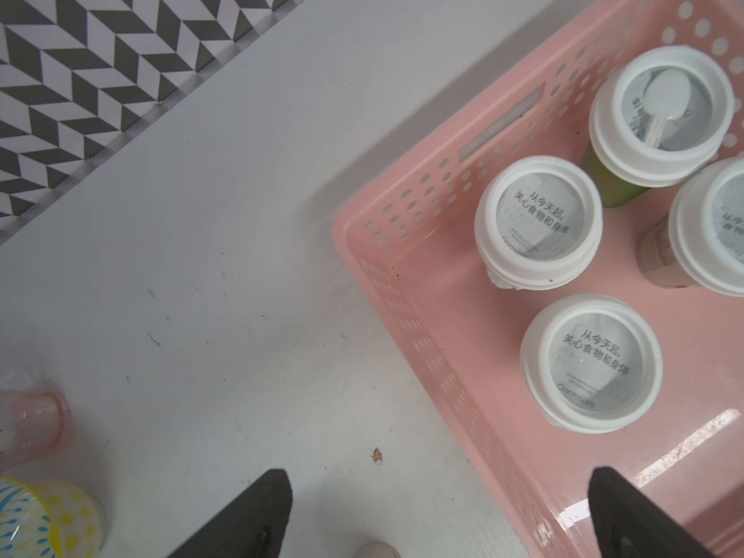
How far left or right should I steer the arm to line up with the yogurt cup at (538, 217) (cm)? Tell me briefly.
Approximately 7 centimeters right.
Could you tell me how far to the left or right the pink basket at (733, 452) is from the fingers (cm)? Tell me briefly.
22 centimeters right, more or less.
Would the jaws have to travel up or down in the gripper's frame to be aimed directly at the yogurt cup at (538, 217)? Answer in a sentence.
The gripper should go up.
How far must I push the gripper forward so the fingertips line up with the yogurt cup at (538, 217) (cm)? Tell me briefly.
Still 12 centimeters.
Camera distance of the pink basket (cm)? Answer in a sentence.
I'd estimate 22 centimeters.
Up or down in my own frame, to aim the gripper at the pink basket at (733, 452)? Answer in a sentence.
Shift down.
